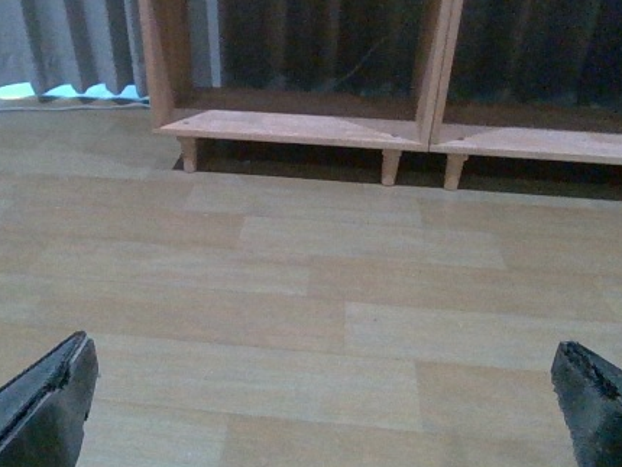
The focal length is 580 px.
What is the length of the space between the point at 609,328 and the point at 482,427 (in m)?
0.317

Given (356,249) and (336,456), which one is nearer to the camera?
(336,456)

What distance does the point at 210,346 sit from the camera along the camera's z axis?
2.754ft

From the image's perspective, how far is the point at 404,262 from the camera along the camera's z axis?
104.9 cm

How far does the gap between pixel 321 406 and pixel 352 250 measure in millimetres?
374

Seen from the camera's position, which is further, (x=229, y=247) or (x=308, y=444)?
(x=229, y=247)

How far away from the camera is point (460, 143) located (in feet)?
4.300

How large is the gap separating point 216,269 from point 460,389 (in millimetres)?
445

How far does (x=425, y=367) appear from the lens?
2.726 ft

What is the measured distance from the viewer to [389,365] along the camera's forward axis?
832mm

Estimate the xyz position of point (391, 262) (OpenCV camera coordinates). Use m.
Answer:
(0.142, 0.052, 1.047)

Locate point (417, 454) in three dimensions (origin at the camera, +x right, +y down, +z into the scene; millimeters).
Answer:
(129, 269, 708)

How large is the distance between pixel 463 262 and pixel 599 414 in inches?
39.17

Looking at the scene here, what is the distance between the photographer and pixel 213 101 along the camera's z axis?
1470mm

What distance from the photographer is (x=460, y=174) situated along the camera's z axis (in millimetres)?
1384

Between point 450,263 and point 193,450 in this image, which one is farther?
point 450,263

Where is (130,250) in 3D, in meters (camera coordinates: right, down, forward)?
(-0.328, 0.032, 1.033)

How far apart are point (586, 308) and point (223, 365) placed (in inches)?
23.37

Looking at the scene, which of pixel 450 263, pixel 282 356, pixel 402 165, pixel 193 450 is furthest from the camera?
pixel 402 165

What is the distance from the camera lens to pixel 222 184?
1287mm

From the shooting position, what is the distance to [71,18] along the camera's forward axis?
1563 mm

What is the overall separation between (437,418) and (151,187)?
79.7 centimetres

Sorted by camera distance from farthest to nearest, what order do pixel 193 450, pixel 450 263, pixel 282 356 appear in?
1. pixel 450 263
2. pixel 282 356
3. pixel 193 450
